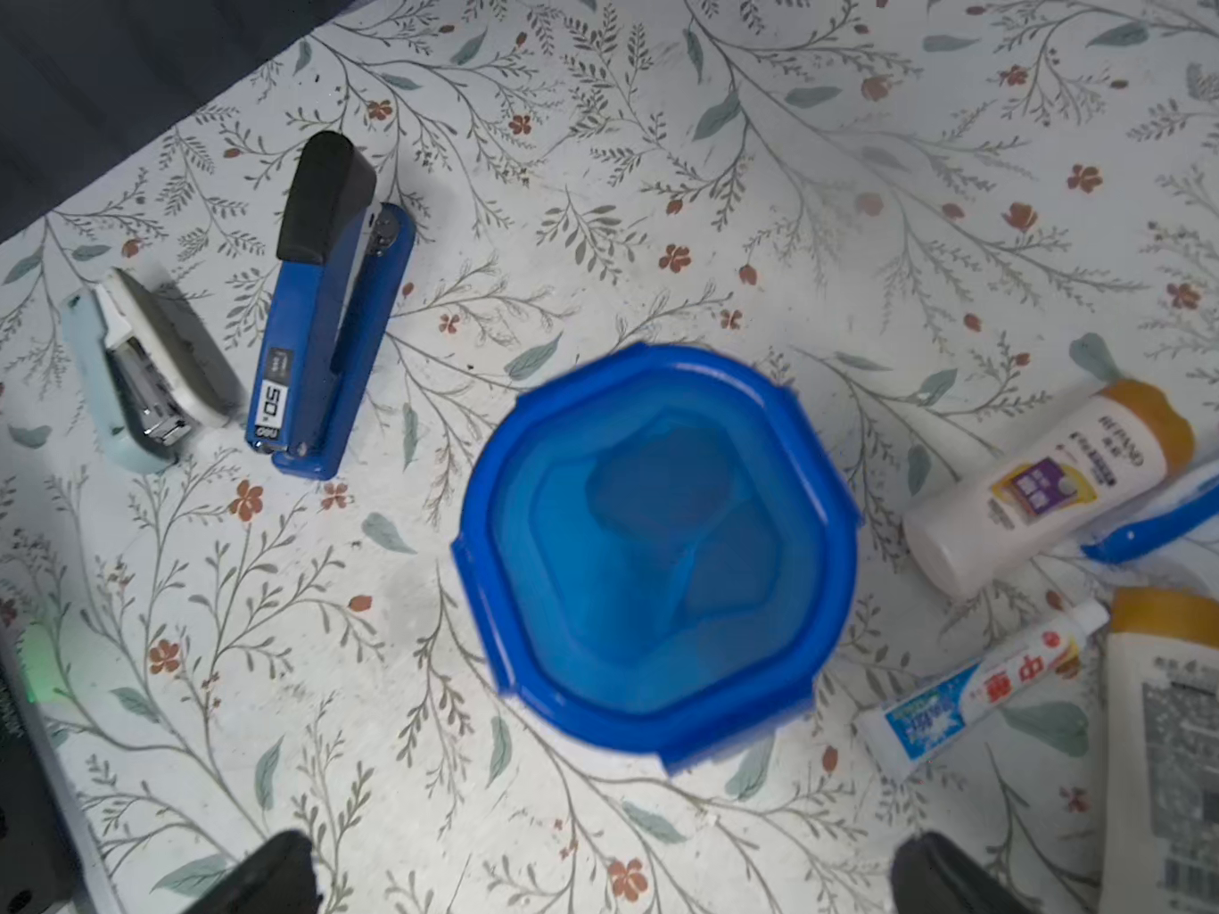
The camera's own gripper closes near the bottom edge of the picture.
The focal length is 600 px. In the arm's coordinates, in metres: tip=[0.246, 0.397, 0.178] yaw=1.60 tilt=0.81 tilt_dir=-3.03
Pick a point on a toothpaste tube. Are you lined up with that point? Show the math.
Toothpaste tube: pixel (904, 733)
Going straight down, the gripper lands at: (649, 798)
Offset right in the picture ≈ 0.103 m
Offset up in the picture ≈ 0.025 m
Picture right, in the arm's axes = (cos(yaw), sin(yaw)) = (cos(1.60), sin(1.60)) = (-0.029, 1.000)
Picture up, in the arm's axes = (-sin(yaw), cos(yaw)) = (-1.000, -0.029)
Move = offset right · picture right + offset up · picture up = 0.103 · (-0.029, 1.000) + 0.025 · (-1.000, -0.029) = (-0.028, 0.102) m
New position = tip + move = (0.246, 0.397) + (-0.028, 0.102) = (0.218, 0.499) m
Length of the move = √((-0.028)² + 0.102²) = 0.106 m
Lined up (within 0.02 m)? 0.106 ≥ 0.02, so no
